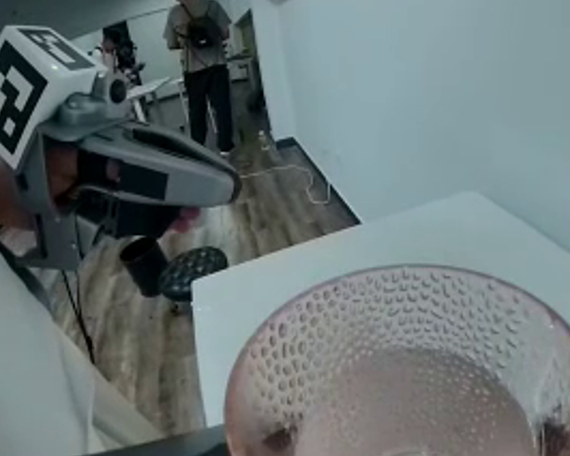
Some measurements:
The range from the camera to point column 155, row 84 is 4.33 m.
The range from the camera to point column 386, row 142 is 1.20 m.
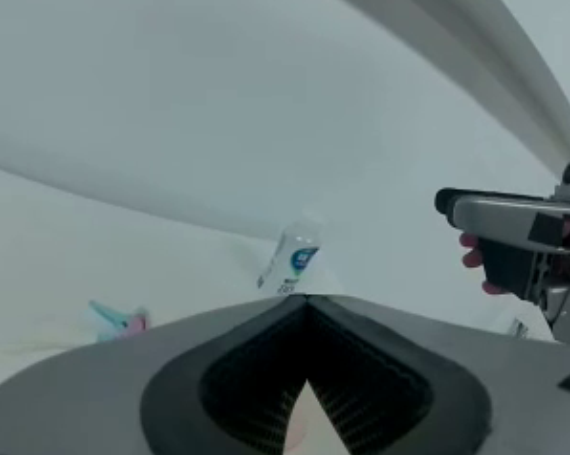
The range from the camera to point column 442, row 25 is 0.53 m.
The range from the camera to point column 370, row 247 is 0.87 m.
